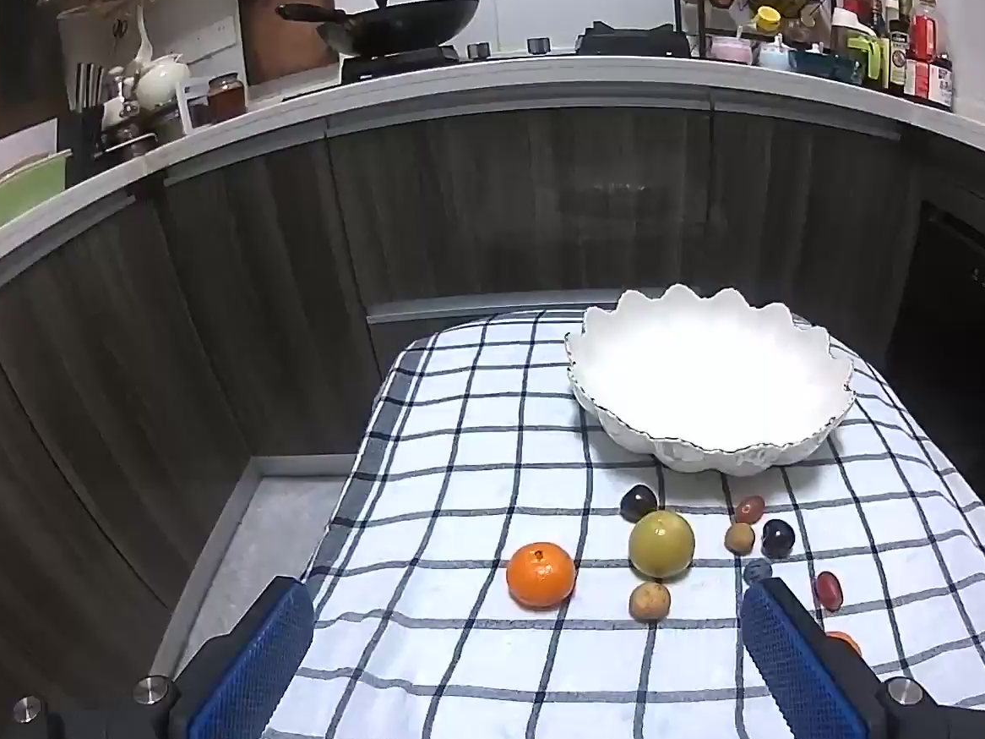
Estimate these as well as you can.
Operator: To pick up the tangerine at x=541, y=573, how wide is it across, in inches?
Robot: 2 in
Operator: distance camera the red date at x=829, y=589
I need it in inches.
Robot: 12 in
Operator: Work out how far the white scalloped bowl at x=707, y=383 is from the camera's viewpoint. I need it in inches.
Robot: 21 in
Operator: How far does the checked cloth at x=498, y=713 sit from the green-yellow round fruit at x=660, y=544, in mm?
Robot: 155 mm
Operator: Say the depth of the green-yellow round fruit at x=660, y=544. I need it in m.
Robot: 0.34 m
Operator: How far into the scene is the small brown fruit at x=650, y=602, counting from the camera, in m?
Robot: 0.32 m
